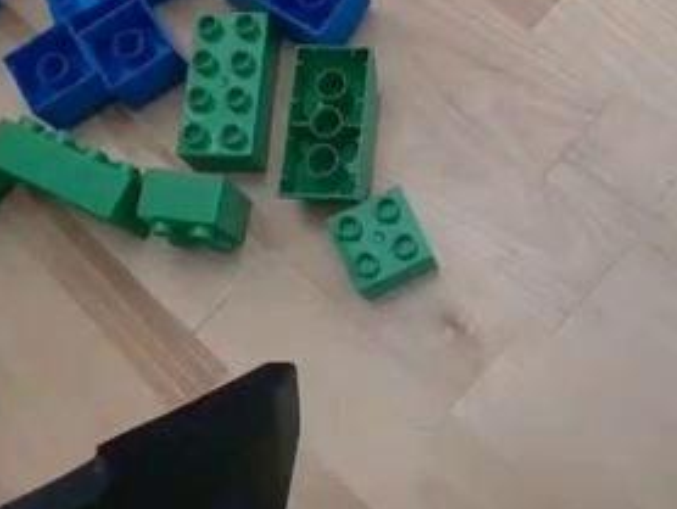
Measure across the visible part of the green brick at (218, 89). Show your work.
Actual size ≈ 3.3 cm
Edges: (188, 87), (270, 94)
Size in pixels = √((270 - 188)² + (94 - 87)²) = 82 px
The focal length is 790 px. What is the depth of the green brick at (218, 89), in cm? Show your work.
Distance from the camera = focal length × actual size / size in pixels = 790 × 3.3 / 82 = 31.8 cm
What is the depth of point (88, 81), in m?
0.322
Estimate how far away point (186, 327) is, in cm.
31.7
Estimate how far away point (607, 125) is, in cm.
32.1
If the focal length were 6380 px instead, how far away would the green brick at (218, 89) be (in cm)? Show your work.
Distance from the camera = focal length × actual size / size in pixels = 6380 × 3.3 / 82 = 256.8 cm
